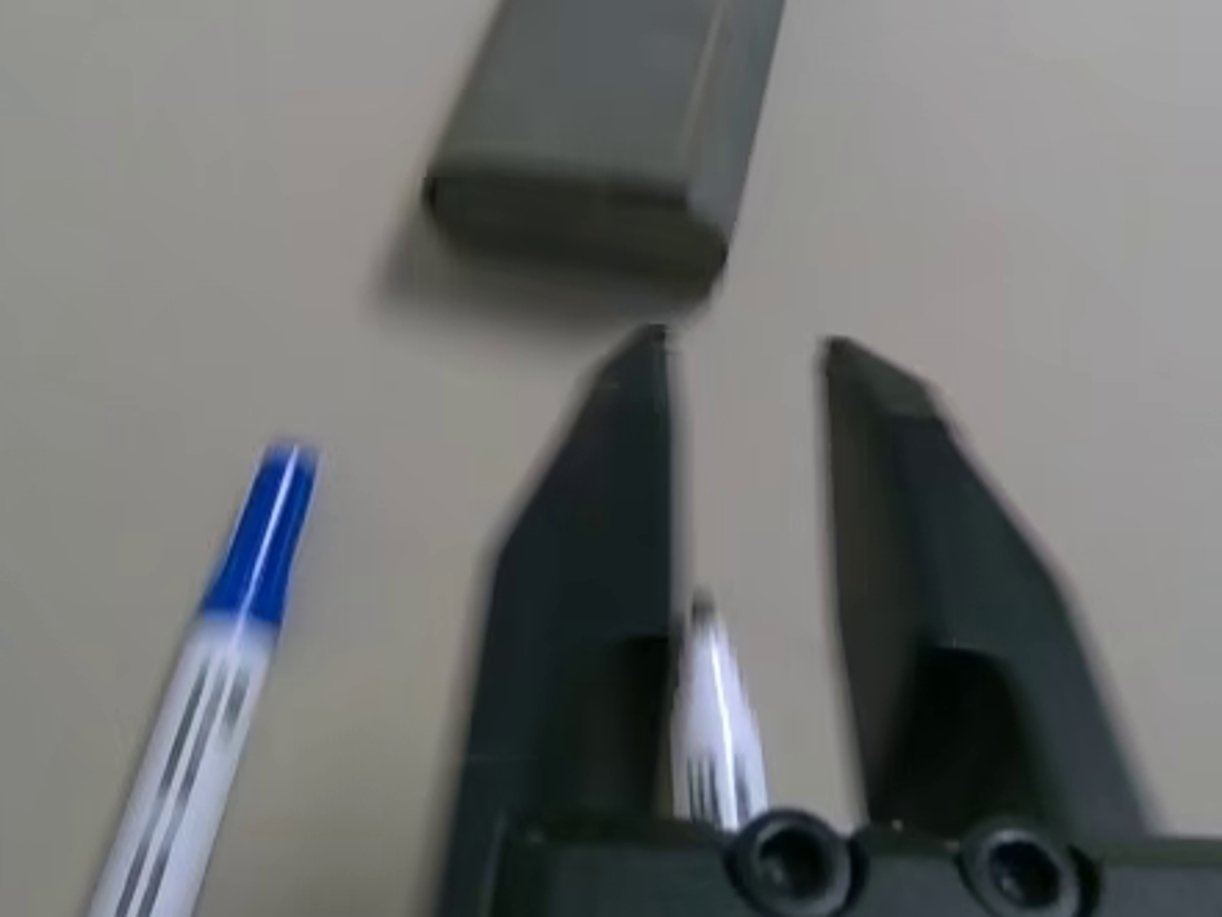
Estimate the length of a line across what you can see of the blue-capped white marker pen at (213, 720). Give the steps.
True size ≈ 1.5 cm
Edges: (163, 704), (247, 731)
Size in pixels = sqrt((247 - 163)^2 + (731 - 704)^2) = 88 px
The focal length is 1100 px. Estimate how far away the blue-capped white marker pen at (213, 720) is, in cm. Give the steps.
Distance = focal length * true size / size in pixels = 1100 * 1.5 / 88 = 18.8 cm
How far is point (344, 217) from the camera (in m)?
0.237
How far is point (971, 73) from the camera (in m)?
0.251
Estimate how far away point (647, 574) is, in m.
0.087
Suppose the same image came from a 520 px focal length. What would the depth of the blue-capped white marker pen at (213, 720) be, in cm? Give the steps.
Distance = focal length * true size / size in pixels = 520 * 1.5 / 88 = 8.9 cm
